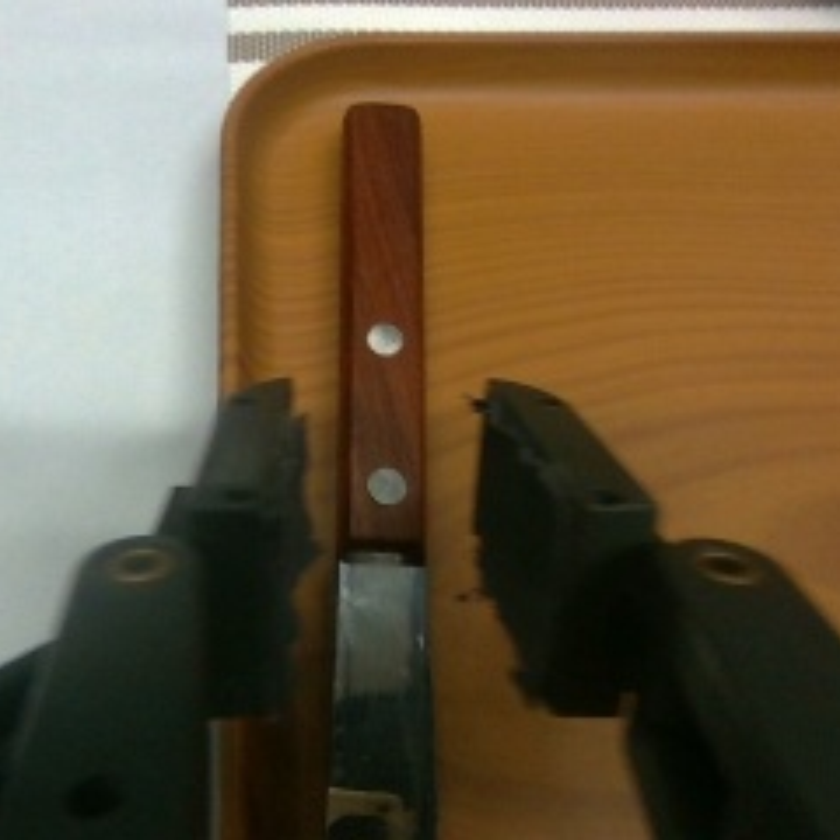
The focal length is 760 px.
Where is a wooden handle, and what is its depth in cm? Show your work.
Position in the image: (383, 376)
Opposite edges: (344, 334), (421, 334)
Apparent size = 421 − 344 = 77 px
True size ≈ 1.3 cm
Depth = focal length × true size ÷ apparent size = 760 × 1.3 ÷ 77 = 12.8 cm
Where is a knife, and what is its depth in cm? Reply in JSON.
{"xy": [383, 789], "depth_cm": 8.2}
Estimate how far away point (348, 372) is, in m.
0.129
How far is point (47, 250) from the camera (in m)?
0.153
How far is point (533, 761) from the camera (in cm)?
10.7
